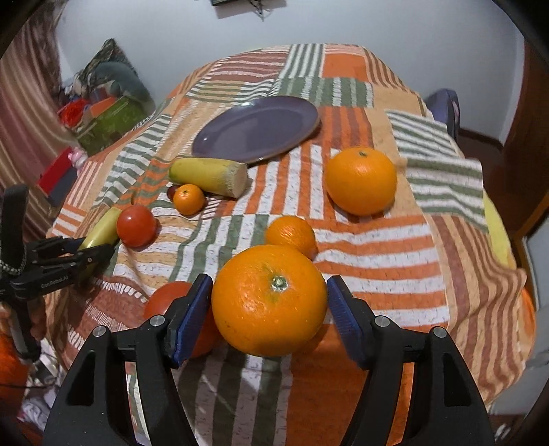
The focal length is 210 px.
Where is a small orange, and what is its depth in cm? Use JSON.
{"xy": [289, 234], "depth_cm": 13.9}
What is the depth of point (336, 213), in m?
0.182
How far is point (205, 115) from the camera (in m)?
0.371
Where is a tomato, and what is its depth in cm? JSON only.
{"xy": [136, 224], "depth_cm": 18.1}
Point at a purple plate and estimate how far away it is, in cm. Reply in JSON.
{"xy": [255, 128], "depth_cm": 28.8}
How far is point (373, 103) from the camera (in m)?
0.339
